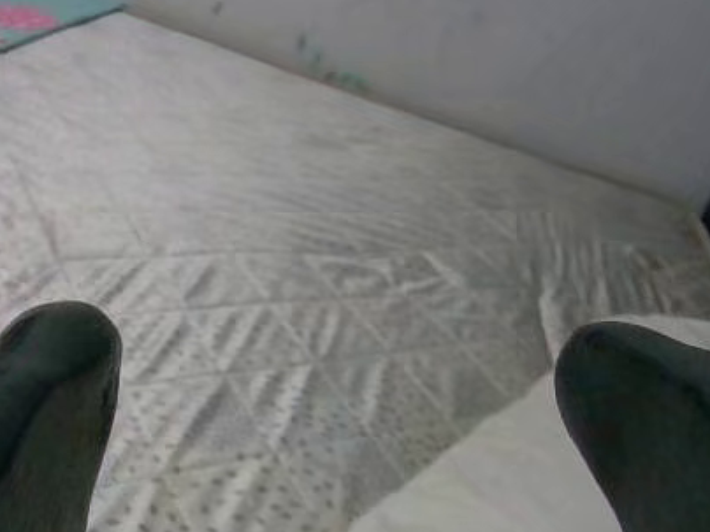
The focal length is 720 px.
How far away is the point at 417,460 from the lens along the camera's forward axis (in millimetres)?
651

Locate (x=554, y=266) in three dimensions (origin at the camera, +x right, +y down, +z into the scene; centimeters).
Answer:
(28.9, 0.1, 107.6)

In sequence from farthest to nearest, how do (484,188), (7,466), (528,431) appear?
(484,188) > (528,431) > (7,466)

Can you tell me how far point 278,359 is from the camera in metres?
0.706

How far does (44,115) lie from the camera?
39.23 inches

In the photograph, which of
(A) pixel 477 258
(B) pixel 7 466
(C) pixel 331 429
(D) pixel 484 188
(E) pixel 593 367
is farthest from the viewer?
(D) pixel 484 188

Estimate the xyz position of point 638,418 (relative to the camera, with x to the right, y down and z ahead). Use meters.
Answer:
(0.034, 0.019, 0.089)

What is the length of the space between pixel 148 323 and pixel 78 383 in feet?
2.072

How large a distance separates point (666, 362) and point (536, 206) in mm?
1186

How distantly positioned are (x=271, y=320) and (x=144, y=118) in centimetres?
48.8

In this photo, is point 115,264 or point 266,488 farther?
point 115,264

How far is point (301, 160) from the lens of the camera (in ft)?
3.673

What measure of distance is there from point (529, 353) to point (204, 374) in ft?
1.325

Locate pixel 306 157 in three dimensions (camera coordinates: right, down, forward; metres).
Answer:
(-0.077, -0.170, 1.139)

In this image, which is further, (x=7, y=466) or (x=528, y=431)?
(x=528, y=431)

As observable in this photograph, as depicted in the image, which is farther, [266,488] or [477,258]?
[477,258]

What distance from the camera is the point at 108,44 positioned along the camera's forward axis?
4.234 feet

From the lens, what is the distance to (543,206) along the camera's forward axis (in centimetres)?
124.7

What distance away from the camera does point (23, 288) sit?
0.673 m

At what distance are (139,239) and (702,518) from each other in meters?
0.783

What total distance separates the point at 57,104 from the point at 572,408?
1.071 m

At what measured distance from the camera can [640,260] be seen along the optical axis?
117.3 centimetres

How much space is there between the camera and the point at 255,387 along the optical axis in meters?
0.661
